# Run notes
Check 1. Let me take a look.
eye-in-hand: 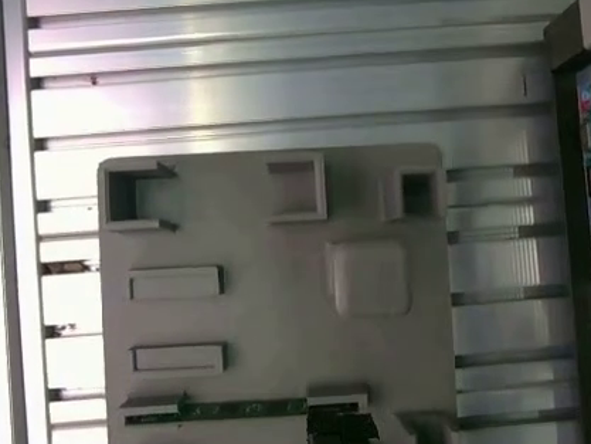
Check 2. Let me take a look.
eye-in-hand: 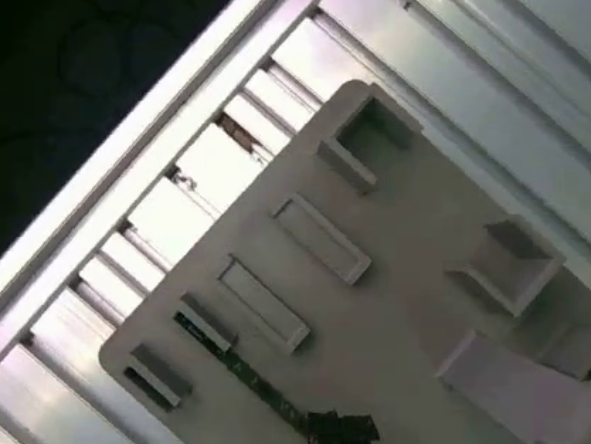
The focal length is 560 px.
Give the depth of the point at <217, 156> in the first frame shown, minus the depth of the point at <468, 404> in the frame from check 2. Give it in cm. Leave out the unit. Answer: 5.3
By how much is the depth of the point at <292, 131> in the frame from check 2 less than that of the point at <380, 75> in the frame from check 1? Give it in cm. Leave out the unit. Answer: 5.2
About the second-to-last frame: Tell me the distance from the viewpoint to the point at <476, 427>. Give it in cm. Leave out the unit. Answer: 35.5
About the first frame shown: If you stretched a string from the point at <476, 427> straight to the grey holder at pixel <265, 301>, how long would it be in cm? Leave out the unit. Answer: 15.8
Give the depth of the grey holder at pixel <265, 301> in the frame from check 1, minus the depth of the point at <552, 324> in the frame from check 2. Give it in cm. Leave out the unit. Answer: 4.7
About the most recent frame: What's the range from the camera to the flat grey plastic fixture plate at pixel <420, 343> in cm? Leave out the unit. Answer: 29.9
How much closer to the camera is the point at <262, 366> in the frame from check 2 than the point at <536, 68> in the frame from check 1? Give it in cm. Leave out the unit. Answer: 6.5
